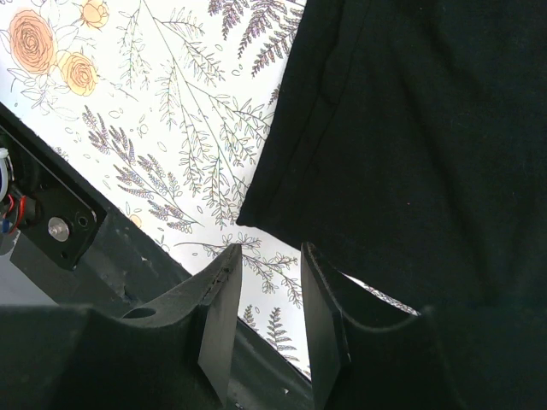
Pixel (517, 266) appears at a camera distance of 17 cm.
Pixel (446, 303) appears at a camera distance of 19 cm.
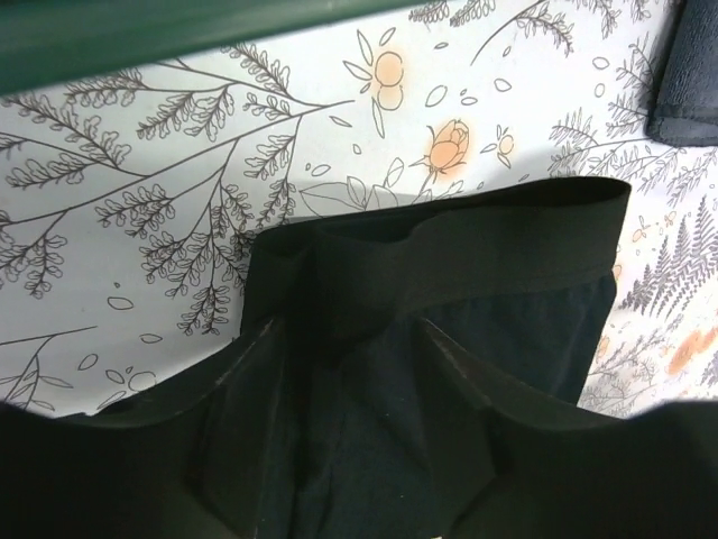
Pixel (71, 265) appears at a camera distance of 12 cm.
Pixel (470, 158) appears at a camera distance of 17 cm.
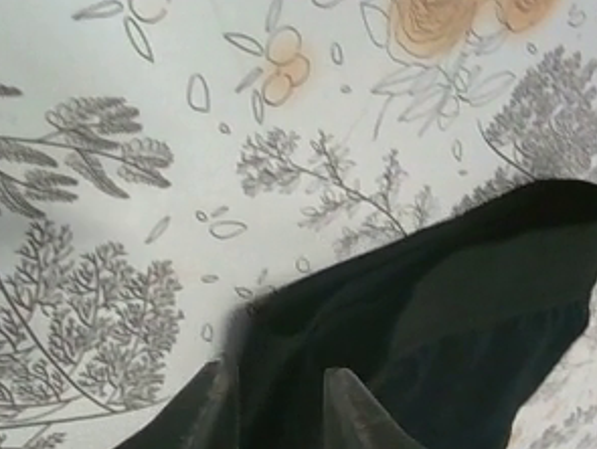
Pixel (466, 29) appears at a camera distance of 22 cm.
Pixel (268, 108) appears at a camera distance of 18 cm.
